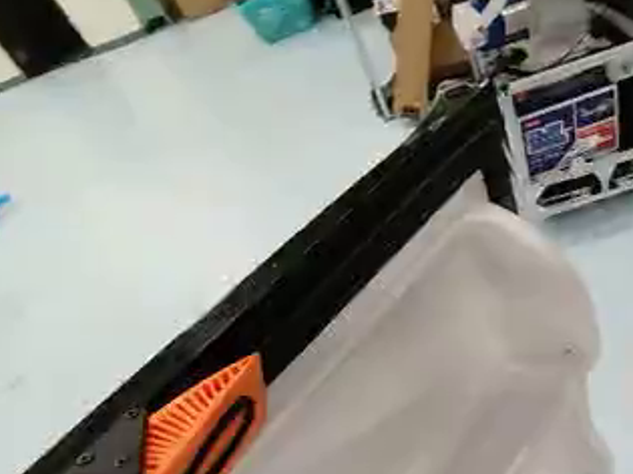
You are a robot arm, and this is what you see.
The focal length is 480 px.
Measured from the camera, the point at column 236, row 181 is 2.3 metres away.
The range from the camera to the point at column 366, row 115 is 2.3 metres.
Given the point at column 33, row 51 and the point at column 264, row 113, the farther one from the lens is the point at column 33, row 51.
The distance of the point at column 73, row 264 from the point at column 264, row 113 is about 1.2 metres.
The estimated distance from the point at column 33, row 51 to the point at column 366, row 115 is 5.7 metres.
In the real scene, the point at column 51, row 37 and the point at column 607, row 141 are separated by 6.8 metres, point to point.
The point at column 51, row 37 appears at a camera distance of 6.5 metres.
